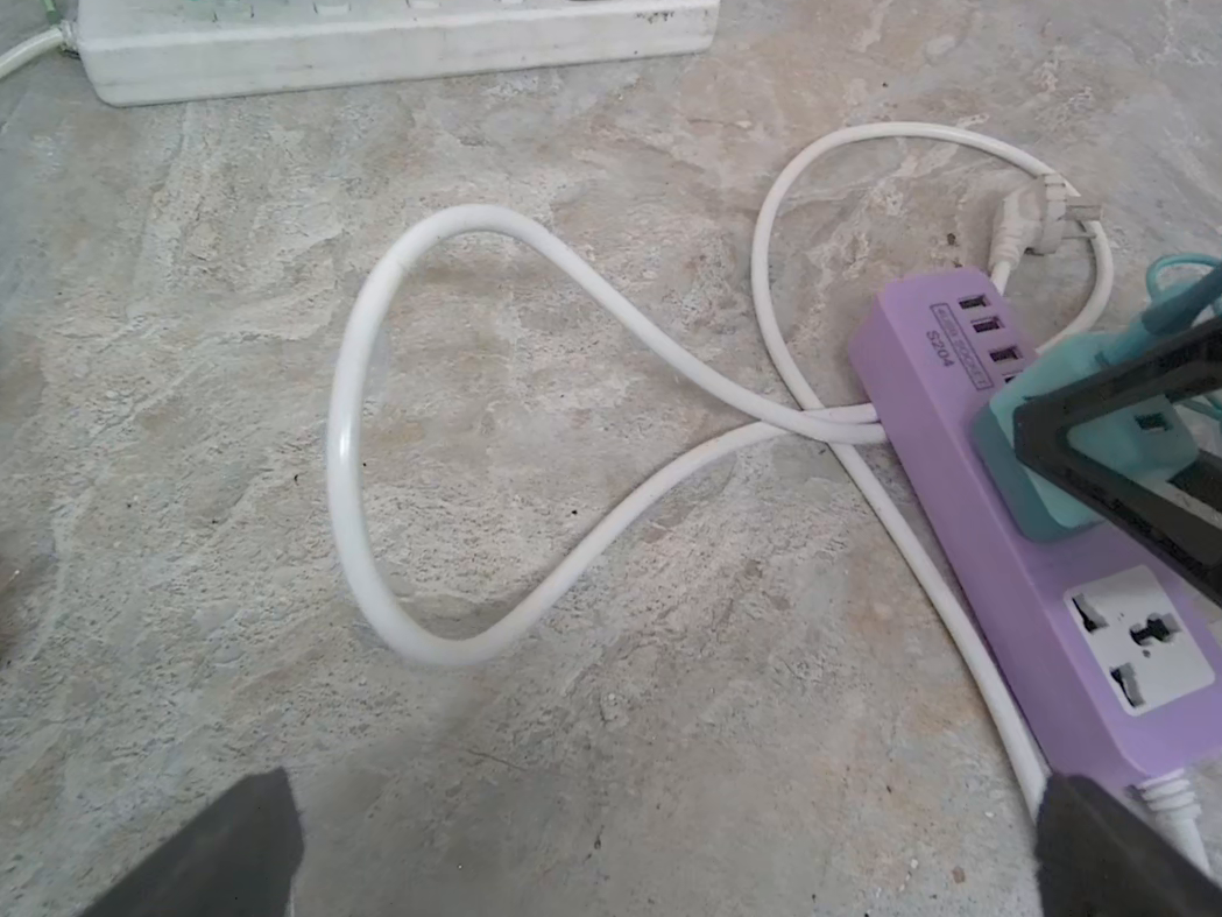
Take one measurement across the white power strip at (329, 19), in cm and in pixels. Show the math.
Real size ≈ 29.7 cm
Opposite edges: (75, 28), (719, 7)
Apparent size = √((719 − 75)² + (28 − 7)²) = 644 px
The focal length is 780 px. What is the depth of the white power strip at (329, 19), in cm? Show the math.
Depth = focal length × real size ÷ apparent size = 780 × 29.7 ÷ 644 = 36.0 cm
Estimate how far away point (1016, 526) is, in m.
0.242
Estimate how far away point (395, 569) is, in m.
0.240
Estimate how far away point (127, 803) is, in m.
0.195
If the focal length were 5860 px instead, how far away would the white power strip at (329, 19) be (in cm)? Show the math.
Depth = focal length × real size ÷ apparent size = 5860 × 29.7 ÷ 644 = 270.3 cm
